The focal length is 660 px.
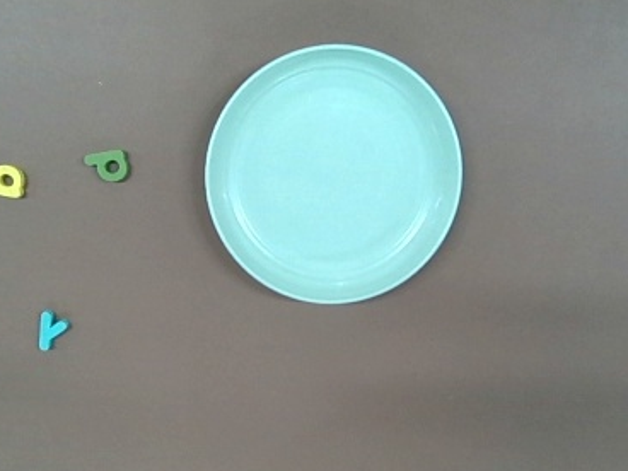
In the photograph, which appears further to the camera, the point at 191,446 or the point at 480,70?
the point at 191,446

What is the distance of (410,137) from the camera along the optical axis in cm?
53.5

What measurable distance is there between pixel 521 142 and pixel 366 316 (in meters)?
0.188

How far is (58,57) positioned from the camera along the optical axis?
52.0 centimetres

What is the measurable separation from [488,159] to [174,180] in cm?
25.4

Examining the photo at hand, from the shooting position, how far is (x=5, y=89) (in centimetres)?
52.2

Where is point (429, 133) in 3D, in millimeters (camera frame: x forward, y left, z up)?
(530, -89, 78)

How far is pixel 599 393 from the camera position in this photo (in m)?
0.582

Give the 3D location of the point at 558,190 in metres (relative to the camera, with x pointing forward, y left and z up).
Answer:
(0.554, -0.199, 0.036)

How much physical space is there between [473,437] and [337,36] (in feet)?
1.184

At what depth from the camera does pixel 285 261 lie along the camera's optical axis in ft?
1.786

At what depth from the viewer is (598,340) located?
574 millimetres

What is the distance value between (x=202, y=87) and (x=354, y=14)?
0.130m

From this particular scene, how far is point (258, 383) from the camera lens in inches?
22.37

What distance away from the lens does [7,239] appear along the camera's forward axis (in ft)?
1.772

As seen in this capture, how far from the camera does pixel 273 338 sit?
1.846 feet

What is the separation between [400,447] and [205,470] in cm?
17.7

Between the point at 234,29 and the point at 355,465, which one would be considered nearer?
the point at 234,29

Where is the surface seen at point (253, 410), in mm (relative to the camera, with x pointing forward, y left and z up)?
(572, 54, -155)

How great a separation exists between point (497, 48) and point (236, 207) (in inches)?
9.38

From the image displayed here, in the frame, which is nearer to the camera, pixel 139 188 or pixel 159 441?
pixel 139 188
